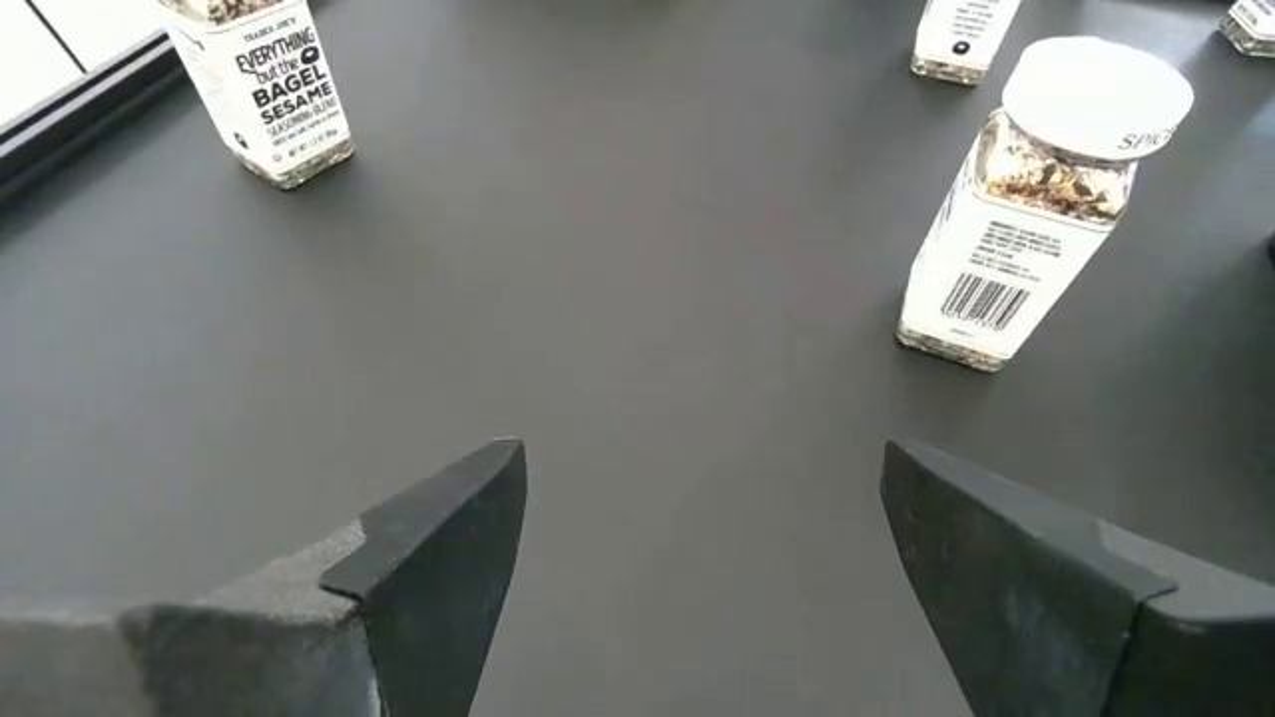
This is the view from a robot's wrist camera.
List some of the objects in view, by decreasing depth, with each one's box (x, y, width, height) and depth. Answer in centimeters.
glass spice jar: [159, 0, 196, 189]; 25.3 cm
glass spice jar: [896, 38, 297, 334]; 18.5 cm

